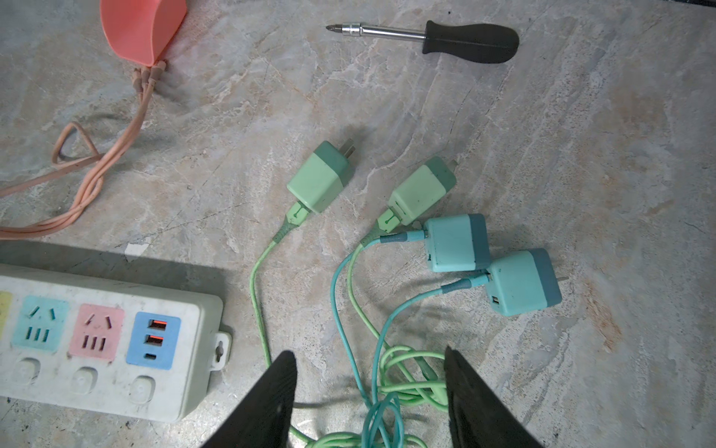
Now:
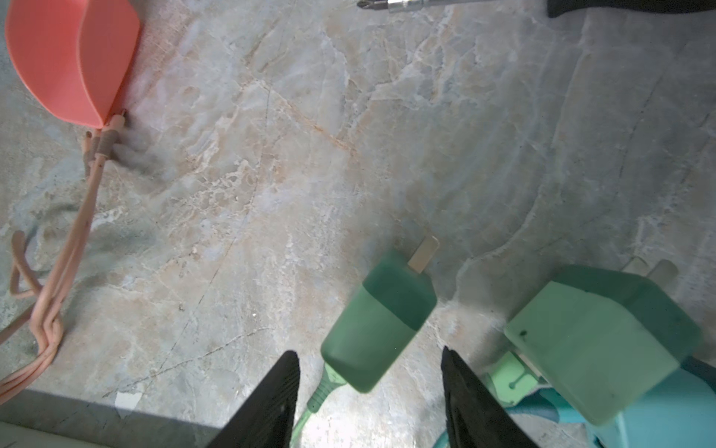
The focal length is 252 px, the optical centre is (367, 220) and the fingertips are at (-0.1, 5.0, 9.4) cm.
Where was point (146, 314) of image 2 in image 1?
[161, 191]
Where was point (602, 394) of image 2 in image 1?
[415, 200]
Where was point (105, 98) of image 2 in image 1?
[157, 48]
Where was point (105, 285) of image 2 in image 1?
[131, 170]
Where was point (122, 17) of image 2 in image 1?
[179, 4]
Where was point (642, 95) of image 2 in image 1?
[462, 96]
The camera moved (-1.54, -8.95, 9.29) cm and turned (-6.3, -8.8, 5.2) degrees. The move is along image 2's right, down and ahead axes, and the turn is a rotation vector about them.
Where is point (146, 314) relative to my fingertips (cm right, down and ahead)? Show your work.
Match in image 1: (161, 191)
Lens distortion: small
Without the rotation = (161, 191) rotated by (6.3, 8.8, -5.2) degrees = (214, 183)
Disparity in y = 183 - 314 = -131 px
Pixels from centre = 183 - 220 = -37 px
Depth = (focal length * move down - pixels from centre * move ahead) / disparity = (252 * (-8.95) - (-37) * 9.29) / (-131) = (-2255.4 - (-343.73)) / (-131) = -1911.67 / (-131) = 14.6 cm
Right of the camera: about -12.9 cm
Down from the camera: about 5.2 cm
Offset = (right, down, depth) - fingertips = (-12.9, 5.2, 14.6) - (-0.1, 5.0, 9.4) = (-12.8, 0.2, 5.2) cm
Between the fingers? no
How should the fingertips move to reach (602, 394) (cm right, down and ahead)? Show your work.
Match in image 1: (415, 200)
Lens distortion: small
Without the rotation = (415, 200) rotated by (6.3, 8.8, -5.2) degrees = (454, 164)
Disparity in y = 164 - 394 = -230 px
Pixels from centre = 164 - 220 = -56 px
Depth = (focal length * move down - pixels from centre * move ahead) / disparity = (252 * (-8.95) - (-56) * 9.29) / (-230) = (-2255.4 - (-520.24)) / (-230) = -1735.16 / (-230) = 7.5 cm
Right of the camera: about 6.9 cm
Down from the camera: about 4.9 cm
Offset = (right, down, depth) - fingertips = (6.9, 4.9, 7.5) - (-0.1, 5.0, 9.4) = (7.0, -0.1, -1.9) cm
Between the fingers? no
